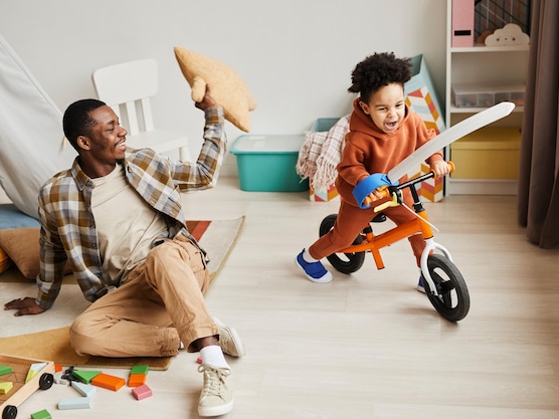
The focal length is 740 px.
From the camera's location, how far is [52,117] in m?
3.07

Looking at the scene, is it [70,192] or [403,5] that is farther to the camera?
[403,5]

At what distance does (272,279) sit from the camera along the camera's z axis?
2.62 metres

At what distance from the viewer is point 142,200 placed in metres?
2.30

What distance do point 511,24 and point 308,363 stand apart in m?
1.75

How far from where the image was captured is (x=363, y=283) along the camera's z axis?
254 cm

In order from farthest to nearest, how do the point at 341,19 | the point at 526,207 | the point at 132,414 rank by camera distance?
1. the point at 341,19
2. the point at 526,207
3. the point at 132,414

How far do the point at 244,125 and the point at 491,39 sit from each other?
127 cm

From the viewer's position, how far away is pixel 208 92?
2291mm

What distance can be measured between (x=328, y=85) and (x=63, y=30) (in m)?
1.35

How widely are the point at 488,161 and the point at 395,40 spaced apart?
689 mm

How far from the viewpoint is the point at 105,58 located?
3700 mm

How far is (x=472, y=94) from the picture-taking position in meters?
3.19

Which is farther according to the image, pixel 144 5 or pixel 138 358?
pixel 144 5

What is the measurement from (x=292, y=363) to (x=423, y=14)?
73.7 inches

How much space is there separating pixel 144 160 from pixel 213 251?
2.17 ft

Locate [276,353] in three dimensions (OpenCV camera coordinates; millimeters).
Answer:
(-7, 418, 2166)

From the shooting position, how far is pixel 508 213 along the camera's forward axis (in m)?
3.04

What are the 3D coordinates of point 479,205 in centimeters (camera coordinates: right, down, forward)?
(85, -2, 316)

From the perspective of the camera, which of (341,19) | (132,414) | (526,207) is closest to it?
(132,414)

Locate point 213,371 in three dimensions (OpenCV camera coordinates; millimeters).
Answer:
(-174, 429, 1971)

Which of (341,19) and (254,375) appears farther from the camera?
(341,19)

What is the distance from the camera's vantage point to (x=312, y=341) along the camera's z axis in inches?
87.1
